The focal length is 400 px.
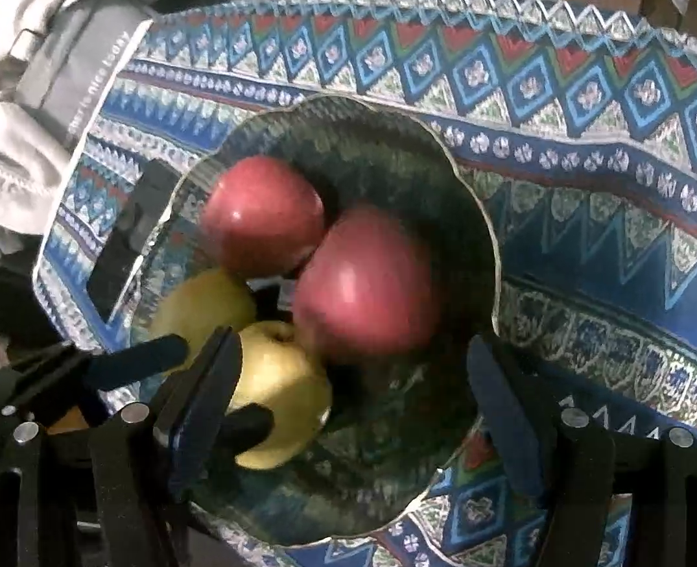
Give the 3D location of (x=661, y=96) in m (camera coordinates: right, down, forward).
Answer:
(0.149, -0.082, 0.130)

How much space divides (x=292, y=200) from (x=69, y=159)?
42.4cm

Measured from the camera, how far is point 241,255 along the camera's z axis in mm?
219

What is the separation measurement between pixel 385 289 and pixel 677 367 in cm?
13.8

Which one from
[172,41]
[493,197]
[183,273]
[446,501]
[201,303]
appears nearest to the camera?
[446,501]

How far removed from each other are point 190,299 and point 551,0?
285mm

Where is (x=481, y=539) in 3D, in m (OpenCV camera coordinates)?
(0.059, 0.118, 0.148)

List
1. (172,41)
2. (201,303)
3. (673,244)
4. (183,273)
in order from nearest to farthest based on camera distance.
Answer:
(673,244) < (201,303) < (183,273) < (172,41)

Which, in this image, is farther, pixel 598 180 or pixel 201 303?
pixel 201 303

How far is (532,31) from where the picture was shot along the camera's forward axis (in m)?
0.18

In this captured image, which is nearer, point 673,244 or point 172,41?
point 673,244

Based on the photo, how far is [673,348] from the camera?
131 mm

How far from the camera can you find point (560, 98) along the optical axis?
176mm

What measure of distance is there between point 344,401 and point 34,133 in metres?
0.50

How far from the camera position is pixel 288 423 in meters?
0.18

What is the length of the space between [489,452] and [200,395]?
5.07 inches

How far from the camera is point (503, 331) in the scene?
172 mm

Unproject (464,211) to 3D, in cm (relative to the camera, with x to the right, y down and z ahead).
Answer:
(4.8, -2.9, 15.9)

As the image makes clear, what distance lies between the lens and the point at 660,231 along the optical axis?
0.443 feet

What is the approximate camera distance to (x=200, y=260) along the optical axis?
30.1cm

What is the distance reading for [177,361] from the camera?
197mm

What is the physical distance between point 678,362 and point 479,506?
10.9cm

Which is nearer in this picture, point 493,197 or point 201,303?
point 493,197
